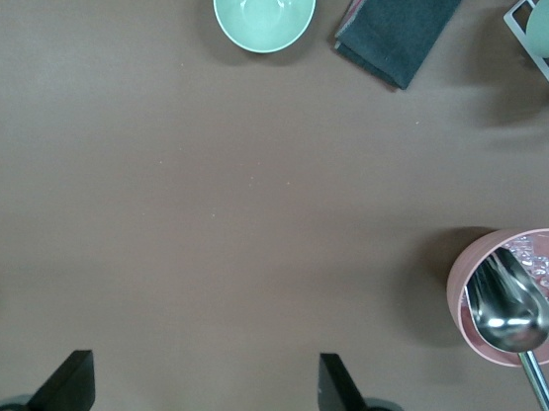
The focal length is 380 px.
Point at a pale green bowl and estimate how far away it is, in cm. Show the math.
Location: (264, 18)
Opposite edges: (217, 18), (311, 18)
Apparent size = 311 - 217 = 94 px
True size ≈ 11.3 cm
Distance = focal length * true size / apparent size = 380 * 11.3 / 94 = 45.7 cm
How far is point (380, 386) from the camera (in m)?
0.63
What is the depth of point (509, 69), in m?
0.51
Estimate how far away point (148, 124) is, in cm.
53.3
